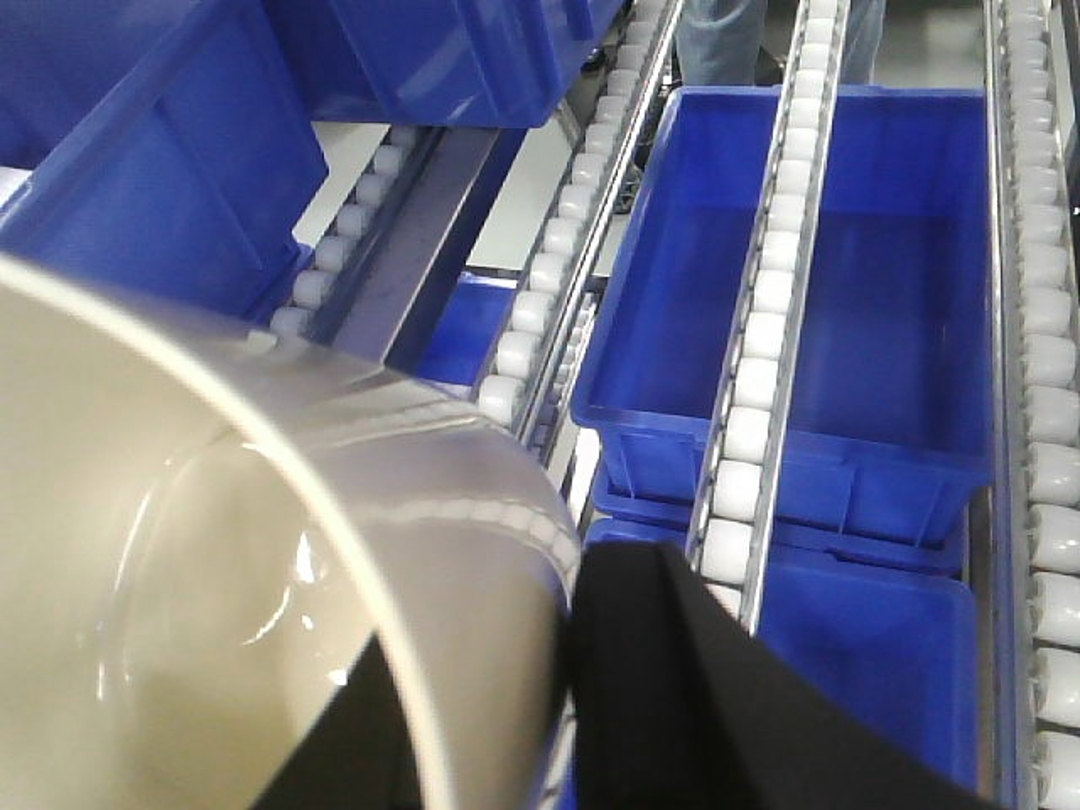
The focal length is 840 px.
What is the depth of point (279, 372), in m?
0.088
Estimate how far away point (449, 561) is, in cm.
8.1
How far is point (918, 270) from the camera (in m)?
0.923
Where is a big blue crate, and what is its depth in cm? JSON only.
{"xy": [174, 193], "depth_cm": 50.4}
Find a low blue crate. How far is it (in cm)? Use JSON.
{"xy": [466, 63], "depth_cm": 57.1}
